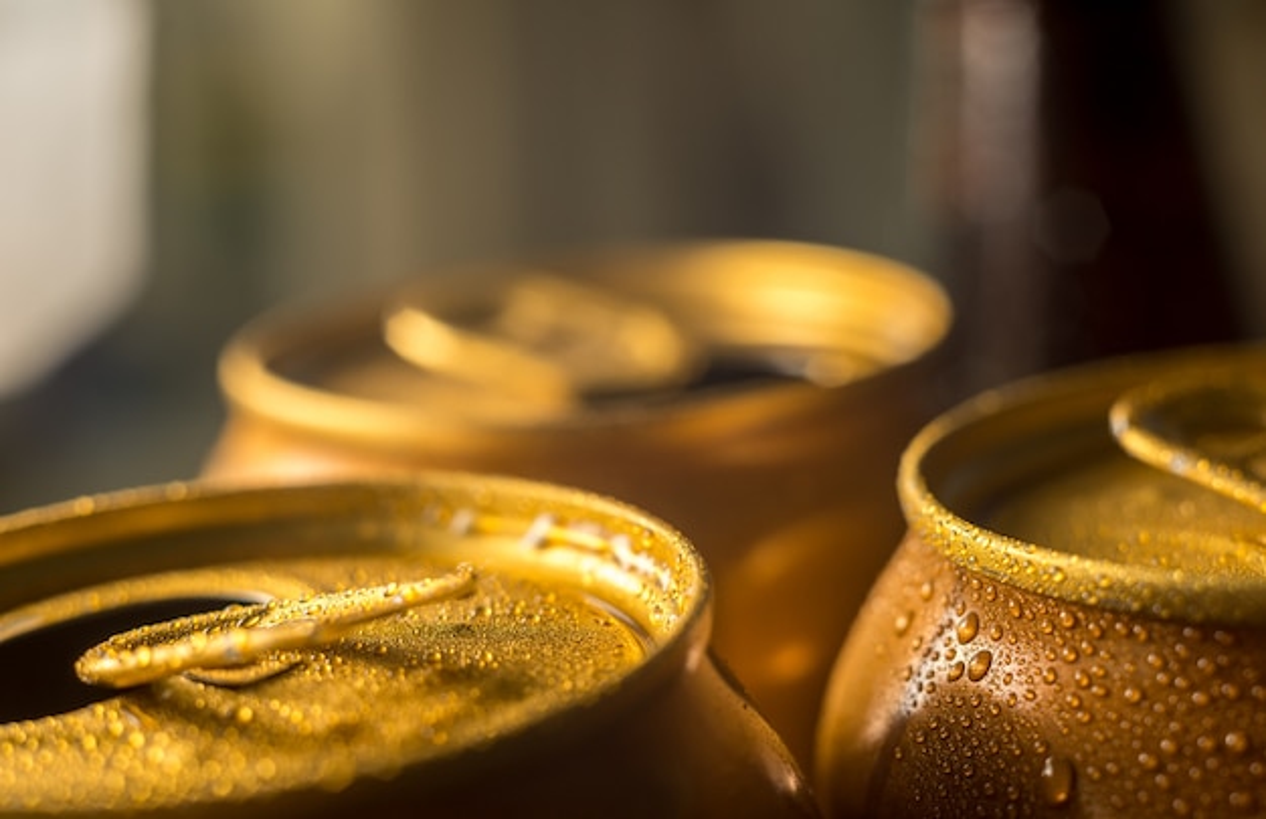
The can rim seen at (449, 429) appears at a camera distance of 166 millimetres.
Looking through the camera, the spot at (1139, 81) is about 226 millimetres away.
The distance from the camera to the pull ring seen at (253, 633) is 128 millimetres.
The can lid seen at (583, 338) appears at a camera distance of 205 millimetres.
